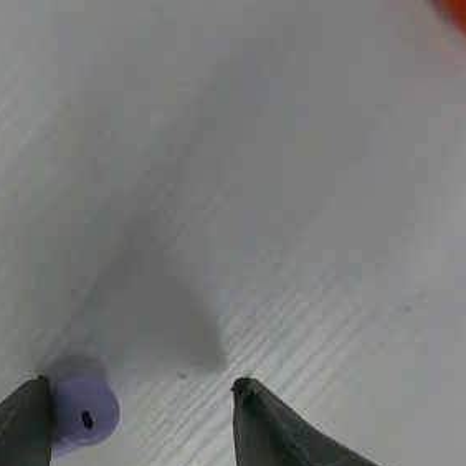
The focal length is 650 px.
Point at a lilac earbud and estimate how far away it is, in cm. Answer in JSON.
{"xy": [86, 407], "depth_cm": 15.0}
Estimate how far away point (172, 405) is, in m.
0.159
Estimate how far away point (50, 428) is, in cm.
14.2
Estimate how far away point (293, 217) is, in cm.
14.5
